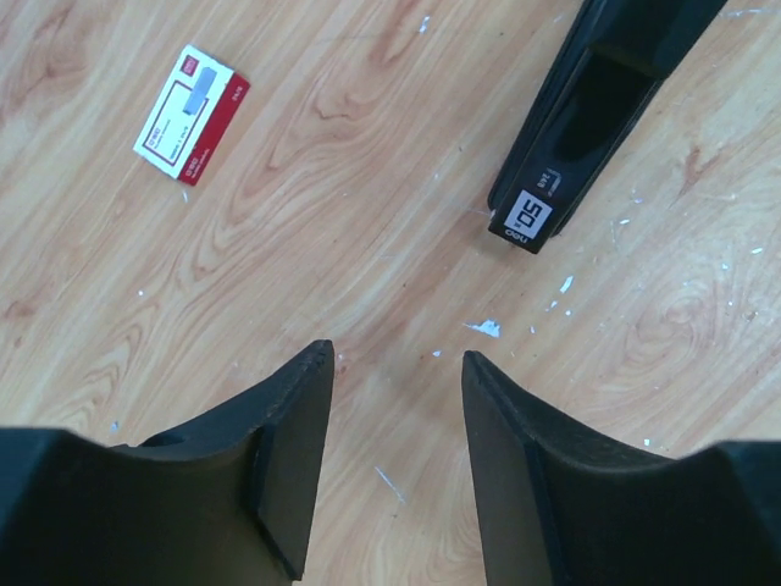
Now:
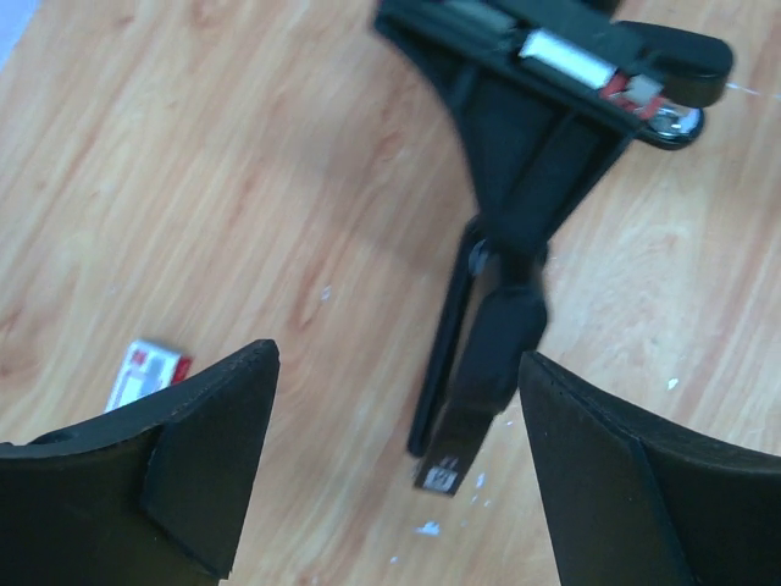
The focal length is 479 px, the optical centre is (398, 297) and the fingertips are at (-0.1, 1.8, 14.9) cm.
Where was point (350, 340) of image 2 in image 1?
[444, 84]
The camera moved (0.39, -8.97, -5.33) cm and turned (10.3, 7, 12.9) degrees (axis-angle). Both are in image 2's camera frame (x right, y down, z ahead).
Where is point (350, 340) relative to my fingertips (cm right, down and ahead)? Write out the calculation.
Same point in image 1: (444, 84)
Lens distortion: small
With the camera's turn undone = (444, 84) rotated by (-10.3, -7, -12.9) degrees = (348, 182)
Disparity in y = 182 − 340 = -158 px
Pixels from centre = 182 − 297 = -115 px
Depth = (focal length × move down − pixels from centre × move ahead) ÷ disparity = (479 × (-8.97) − (-115) × (-5.33)) ÷ (-158) = (-4296.63 − 612.95) ÷ (-158) = -4909.58 ÷ (-158) = 31.1 cm
Right of the camera = (x − centre x) × depth ÷ focal length = (350 − 398) × 31.1 ÷ 479 = -3.1 cm
Down from the camera = (y − centre y) × depth ÷ focal length = (340 − 297) × 31.1 ÷ 479 = 2.8 cm
Offset = (right, down, depth) − fingertips = (-3.1, 2.8, 31.1) − (-0.1, 1.8, 14.9) = (-3.0, 1.0, 16.2) cm
Between the fingers? no
